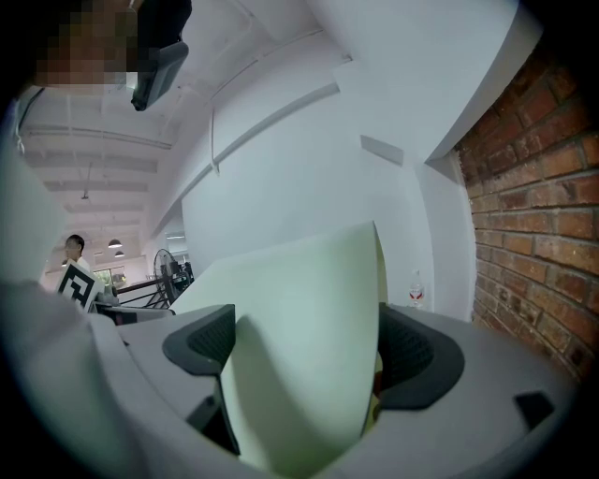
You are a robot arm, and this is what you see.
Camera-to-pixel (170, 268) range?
2.046m
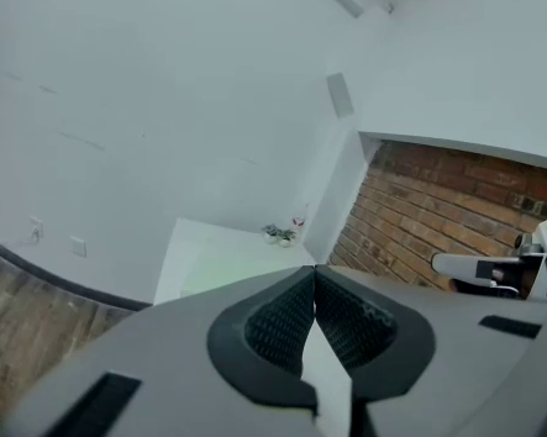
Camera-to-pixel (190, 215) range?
0.854m
